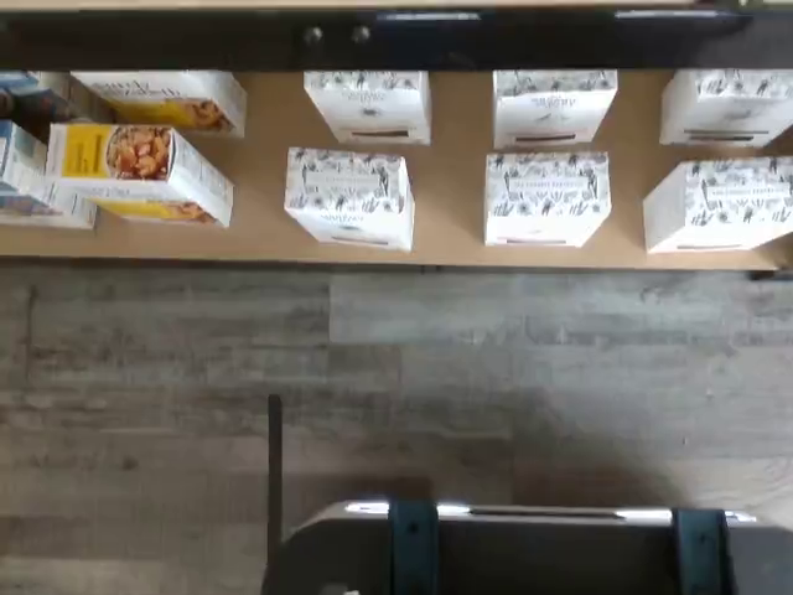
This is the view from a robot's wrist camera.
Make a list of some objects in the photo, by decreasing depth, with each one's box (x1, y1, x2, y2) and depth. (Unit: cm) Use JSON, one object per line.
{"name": "white yellow food box", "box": [73, 71, 247, 136], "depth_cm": 87.4}
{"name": "white yellow food box", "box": [0, 120, 95, 229], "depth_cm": 84.5}
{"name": "white patterned box", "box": [305, 71, 431, 144], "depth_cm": 84.3}
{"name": "white patterned box", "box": [493, 71, 617, 149], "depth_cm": 81.3}
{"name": "white patterned box", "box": [660, 69, 793, 146], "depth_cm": 79.5}
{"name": "white yellow food box", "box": [46, 124, 234, 227], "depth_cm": 77.4}
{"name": "white patterned box", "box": [285, 148, 414, 252], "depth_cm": 76.8}
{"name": "white patterned box", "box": [484, 152, 611, 247], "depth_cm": 75.0}
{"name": "white patterned box", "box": [643, 157, 793, 253], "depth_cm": 73.2}

